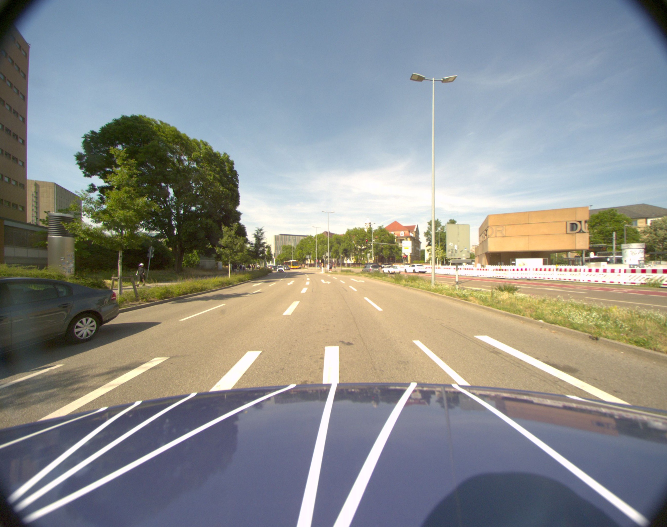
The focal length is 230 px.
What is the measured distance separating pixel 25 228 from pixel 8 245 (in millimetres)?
2090

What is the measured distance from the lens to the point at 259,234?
3246cm

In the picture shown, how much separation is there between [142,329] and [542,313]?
11.2 m

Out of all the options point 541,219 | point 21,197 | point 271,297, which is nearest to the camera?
point 271,297

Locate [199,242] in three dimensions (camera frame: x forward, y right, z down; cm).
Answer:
(2757, -1591, -274)

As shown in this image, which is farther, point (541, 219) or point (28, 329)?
point (541, 219)

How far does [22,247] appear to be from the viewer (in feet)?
63.6

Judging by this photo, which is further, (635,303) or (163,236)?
(163,236)

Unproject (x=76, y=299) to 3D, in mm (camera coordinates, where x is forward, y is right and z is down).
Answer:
(4974, -5488, 715)

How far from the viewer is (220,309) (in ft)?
30.7

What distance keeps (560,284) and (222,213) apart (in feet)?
124

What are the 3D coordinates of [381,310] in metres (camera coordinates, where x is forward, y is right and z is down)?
(8.18, 1.62, 1.55)

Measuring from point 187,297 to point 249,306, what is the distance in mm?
5320

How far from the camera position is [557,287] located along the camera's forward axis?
14677mm

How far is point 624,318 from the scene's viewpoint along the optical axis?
19.6ft

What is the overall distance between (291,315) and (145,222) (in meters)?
7.83

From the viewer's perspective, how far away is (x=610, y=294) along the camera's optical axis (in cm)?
1145

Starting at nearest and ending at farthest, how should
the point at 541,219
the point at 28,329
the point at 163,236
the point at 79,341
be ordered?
the point at 28,329, the point at 79,341, the point at 163,236, the point at 541,219

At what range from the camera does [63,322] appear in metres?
4.61

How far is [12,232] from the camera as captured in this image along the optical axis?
721 inches

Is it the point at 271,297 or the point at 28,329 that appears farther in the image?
the point at 271,297

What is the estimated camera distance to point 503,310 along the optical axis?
698 centimetres

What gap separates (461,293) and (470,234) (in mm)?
2917
